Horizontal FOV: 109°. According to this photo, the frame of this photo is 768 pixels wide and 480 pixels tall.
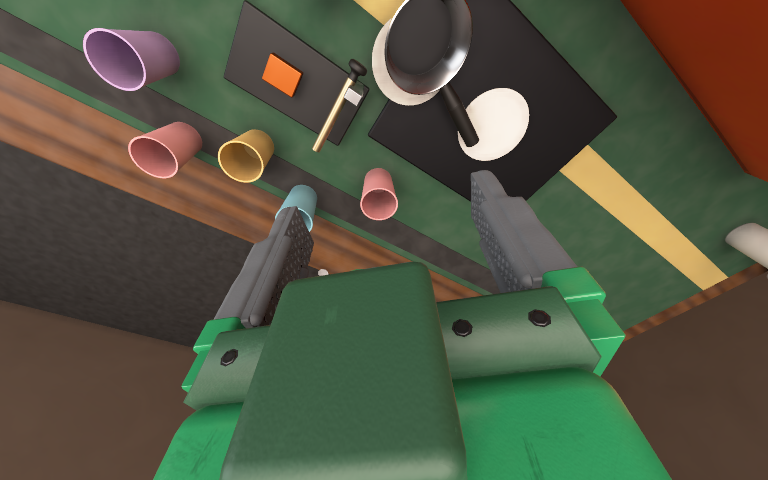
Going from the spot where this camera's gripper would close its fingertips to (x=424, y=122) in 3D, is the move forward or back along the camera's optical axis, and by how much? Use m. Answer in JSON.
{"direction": "forward", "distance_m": 0.275}

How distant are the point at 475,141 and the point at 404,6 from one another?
0.652 feet

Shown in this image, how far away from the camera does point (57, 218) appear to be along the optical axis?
4.601 feet

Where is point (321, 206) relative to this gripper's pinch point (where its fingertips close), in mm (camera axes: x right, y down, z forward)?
(-120, -47, 371)

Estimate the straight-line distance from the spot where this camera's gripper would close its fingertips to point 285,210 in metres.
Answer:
0.06

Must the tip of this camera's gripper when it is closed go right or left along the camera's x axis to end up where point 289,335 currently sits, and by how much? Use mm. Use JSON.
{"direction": "left", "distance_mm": 17}

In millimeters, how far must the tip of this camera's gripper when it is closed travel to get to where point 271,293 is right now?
76

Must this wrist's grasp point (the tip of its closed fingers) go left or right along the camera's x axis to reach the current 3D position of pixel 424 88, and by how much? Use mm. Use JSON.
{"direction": "right", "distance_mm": 54}

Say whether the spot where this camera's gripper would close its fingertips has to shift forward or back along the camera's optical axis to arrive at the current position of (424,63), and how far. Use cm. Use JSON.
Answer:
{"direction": "forward", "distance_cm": 21.7}

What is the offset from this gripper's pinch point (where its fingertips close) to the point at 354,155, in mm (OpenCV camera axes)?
(-51, -127, 314)

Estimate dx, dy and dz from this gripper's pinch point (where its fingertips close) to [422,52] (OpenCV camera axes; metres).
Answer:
(0.049, -0.229, 0.206)

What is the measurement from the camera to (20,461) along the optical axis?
4.613 ft

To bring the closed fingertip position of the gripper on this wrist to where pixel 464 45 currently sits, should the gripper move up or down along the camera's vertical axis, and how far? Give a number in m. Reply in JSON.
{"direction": "up", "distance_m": 0.228}

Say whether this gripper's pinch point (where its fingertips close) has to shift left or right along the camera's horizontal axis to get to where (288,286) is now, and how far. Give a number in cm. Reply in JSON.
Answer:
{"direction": "left", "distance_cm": 2.1}

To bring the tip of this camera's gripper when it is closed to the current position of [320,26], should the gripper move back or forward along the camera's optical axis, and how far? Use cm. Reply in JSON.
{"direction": "forward", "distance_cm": 20.5}

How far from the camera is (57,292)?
1.73 metres

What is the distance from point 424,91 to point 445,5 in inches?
3.63

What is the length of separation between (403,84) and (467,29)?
0.311 ft

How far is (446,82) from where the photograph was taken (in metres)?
0.37

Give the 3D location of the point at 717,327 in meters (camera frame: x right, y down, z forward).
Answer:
(2.190, 0.575, 1.822)
